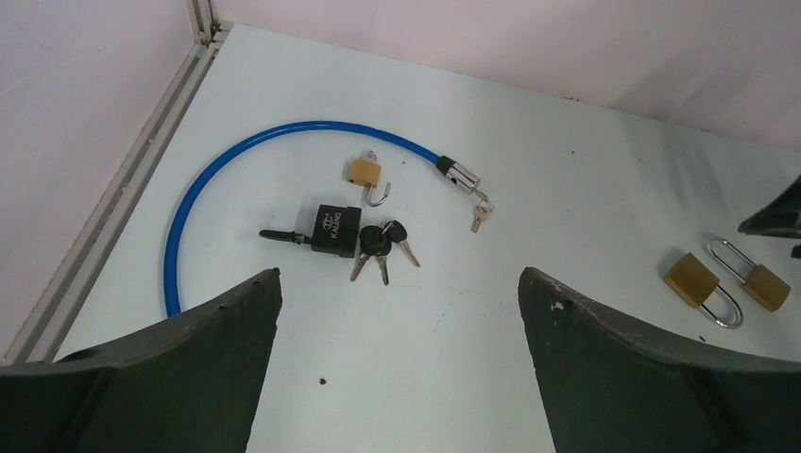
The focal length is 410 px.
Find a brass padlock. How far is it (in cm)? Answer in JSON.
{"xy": [690, 278], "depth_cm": 52.0}
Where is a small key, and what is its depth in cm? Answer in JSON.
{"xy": [479, 212], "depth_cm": 52.1}
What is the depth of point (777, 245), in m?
0.608
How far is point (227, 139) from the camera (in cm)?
50.5
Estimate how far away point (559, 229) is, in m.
0.539
